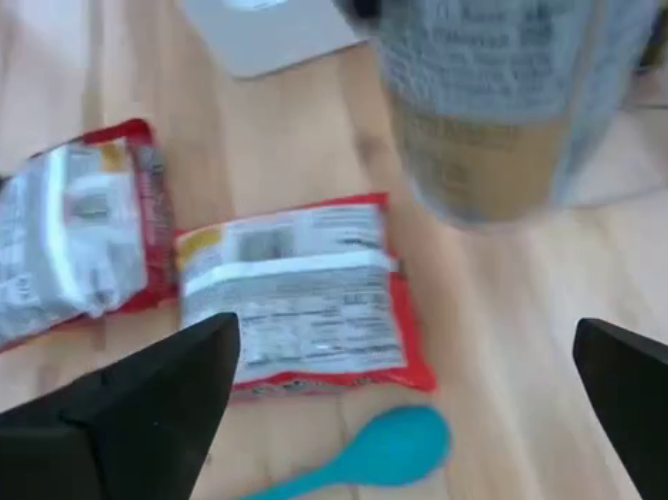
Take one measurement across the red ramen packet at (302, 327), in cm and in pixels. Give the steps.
Real size: about 9.8 cm
Edge pixels: (279, 213), (316, 391)
Size in the image = sqrt((316 - 279)^2 + (391 - 213)^2) = 182 px
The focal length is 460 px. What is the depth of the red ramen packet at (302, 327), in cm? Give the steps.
Depth = focal length * real size / size in the image = 460 * 9.8 / 182 = 24.8 cm
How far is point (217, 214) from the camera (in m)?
0.30
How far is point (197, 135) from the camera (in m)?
0.33
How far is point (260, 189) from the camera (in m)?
0.31
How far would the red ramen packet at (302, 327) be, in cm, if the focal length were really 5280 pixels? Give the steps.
Depth = focal length * real size / size in the image = 5280 * 9.8 / 182 = 284.3 cm
